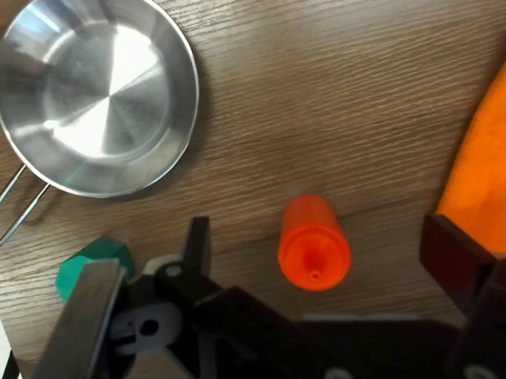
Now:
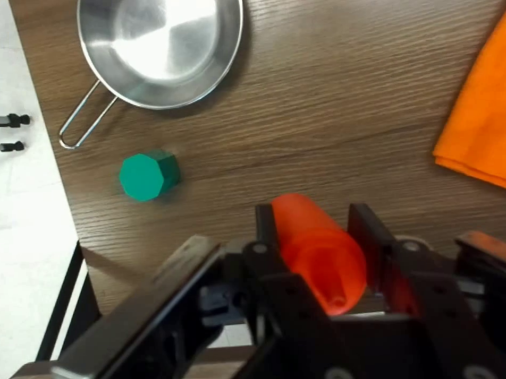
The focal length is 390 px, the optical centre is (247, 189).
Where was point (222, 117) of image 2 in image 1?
[181, 198]
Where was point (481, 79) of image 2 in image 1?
[478, 149]
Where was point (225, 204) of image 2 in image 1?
hidden
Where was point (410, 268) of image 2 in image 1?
on the gripper
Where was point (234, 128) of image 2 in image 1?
[196, 210]
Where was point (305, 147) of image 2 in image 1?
[281, 228]
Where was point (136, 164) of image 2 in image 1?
[76, 267]
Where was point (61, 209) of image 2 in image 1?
hidden
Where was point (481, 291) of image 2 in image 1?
on the gripper
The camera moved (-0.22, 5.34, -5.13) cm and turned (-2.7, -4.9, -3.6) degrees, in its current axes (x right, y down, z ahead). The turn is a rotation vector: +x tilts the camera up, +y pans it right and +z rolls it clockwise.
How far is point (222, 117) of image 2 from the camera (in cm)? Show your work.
In image 1: (181, 198)
Lens distortion: small
Without the rotation = (181, 198) rotated by (2.7, 4.9, 3.6) degrees = (215, 177)
Parallax in y = 177 - 117 = 60 px
Pixels from centre = 177 - 189 = -12 px
Depth = (focal length * move down - pixels from centre * move ahead) / parallax = (390 * 5.34 - (-12) * (-5.13)) / 60 = (2082.6 - 61.56) / 60 = 2021.04 / 60 = 33.7 cm
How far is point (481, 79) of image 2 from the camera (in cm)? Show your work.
In image 1: (478, 149)
Lens distortion: small
Without the rotation = (478, 149) rotated by (2.7, 4.9, 3.6) degrees = (530, 144)
Parallax in y = 144 - 79 = 65 px
Pixels from centre = 144 - 189 = -45 px
Depth = (focal length * move down - pixels from centre * move ahead) / parallax = (390 * 5.34 - (-45) * (-5.13)) / 65 = (2082.6 - 230.85) / 65 = 1851.75 / 65 = 28.5 cm
